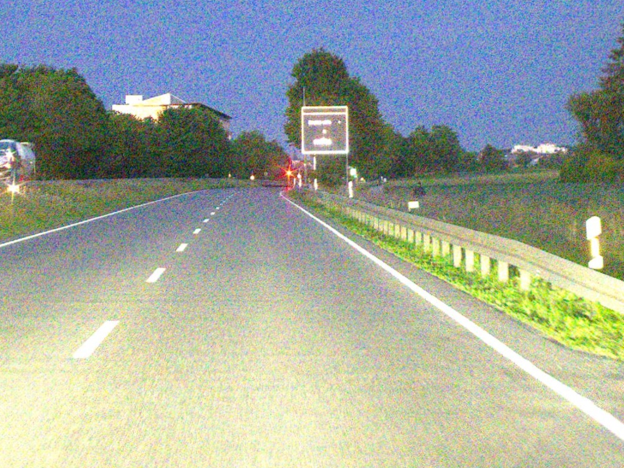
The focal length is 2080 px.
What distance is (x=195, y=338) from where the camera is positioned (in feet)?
61.5

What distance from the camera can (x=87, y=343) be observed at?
1795 centimetres

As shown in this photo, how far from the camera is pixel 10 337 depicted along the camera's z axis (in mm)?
18450

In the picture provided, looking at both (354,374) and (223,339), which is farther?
(223,339)

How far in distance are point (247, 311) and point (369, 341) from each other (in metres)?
4.01

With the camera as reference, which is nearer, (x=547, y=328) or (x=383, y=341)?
(x=383, y=341)

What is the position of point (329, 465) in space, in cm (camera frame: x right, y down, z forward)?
(9, 119, 1078)

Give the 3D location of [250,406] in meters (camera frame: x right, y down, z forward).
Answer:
(-0.39, 1.10, 13.33)

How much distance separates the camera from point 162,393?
14069 millimetres

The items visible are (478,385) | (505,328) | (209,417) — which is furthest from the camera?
(505,328)

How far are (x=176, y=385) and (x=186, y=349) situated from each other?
2960 millimetres

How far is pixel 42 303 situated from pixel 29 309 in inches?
46.8

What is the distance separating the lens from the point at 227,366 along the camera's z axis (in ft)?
52.6

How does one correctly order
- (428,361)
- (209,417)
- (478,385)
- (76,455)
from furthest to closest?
(428,361) > (478,385) > (209,417) > (76,455)

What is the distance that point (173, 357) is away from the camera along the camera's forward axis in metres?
16.8

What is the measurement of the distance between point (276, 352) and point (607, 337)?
3697 millimetres

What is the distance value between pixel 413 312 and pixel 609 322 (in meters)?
2.49

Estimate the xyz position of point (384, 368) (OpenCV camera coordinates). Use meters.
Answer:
(0.56, 1.02, 16.01)

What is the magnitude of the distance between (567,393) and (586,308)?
800cm

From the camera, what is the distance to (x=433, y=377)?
15.4m

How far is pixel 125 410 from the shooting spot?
1308 cm

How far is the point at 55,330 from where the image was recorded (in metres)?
19.3
